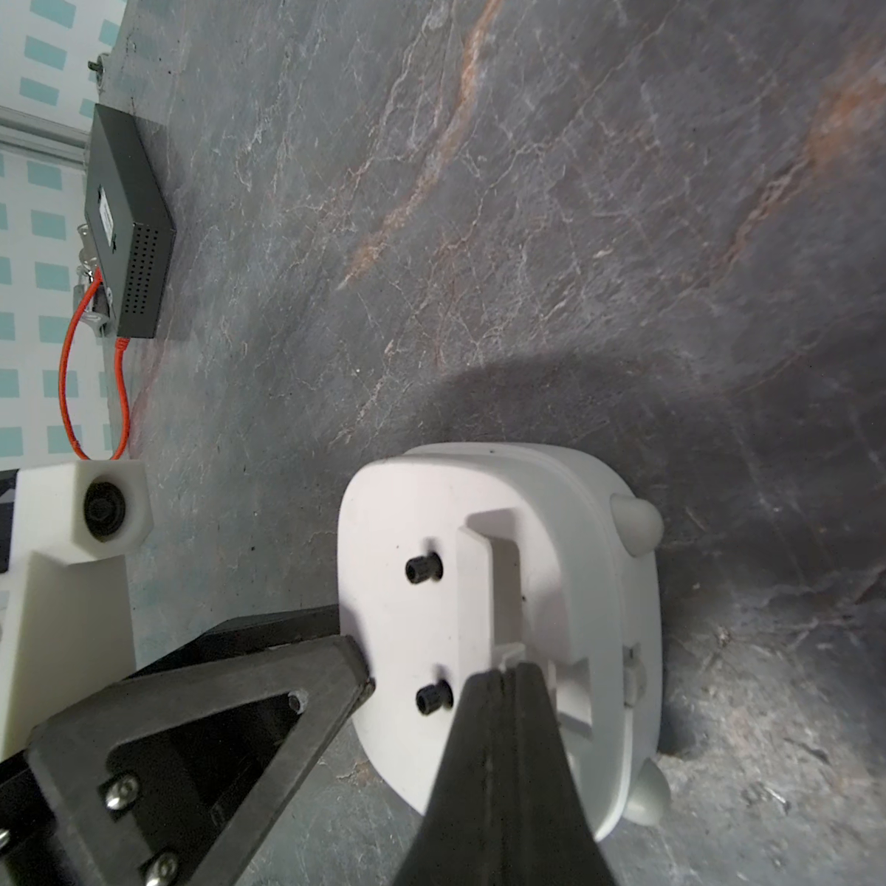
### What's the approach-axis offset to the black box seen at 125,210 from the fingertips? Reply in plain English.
The along-axis distance from the fingertips to the black box seen at 125,210 works out to 0.328 metres.

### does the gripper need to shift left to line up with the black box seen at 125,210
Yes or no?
yes

